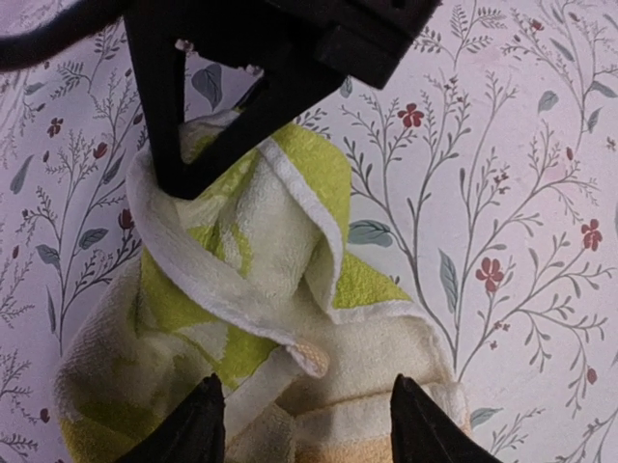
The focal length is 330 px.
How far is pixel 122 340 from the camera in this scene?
97 mm

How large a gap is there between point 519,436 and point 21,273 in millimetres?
308

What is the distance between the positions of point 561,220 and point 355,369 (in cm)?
13.2

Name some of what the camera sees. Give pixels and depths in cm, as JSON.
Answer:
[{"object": "yellow-green towel", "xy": [261, 289], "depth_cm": 12.7}]

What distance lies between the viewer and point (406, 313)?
135mm

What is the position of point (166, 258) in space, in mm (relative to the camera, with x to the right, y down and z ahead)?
(-45, 10, 100)

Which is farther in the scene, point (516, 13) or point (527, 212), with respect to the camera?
point (516, 13)

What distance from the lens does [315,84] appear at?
0.087 m

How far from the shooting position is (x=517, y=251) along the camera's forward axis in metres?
0.139

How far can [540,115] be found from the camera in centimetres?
15.2

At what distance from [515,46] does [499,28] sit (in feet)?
0.057

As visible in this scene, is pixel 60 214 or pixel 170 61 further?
pixel 60 214

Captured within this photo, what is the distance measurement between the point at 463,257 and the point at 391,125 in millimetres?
73

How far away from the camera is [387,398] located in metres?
0.129

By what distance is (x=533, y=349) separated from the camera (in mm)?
127

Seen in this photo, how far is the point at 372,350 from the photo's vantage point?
0.136m

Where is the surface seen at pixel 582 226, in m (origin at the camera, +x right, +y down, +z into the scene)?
(0.151, -0.001, 0.137)

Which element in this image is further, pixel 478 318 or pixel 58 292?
pixel 58 292
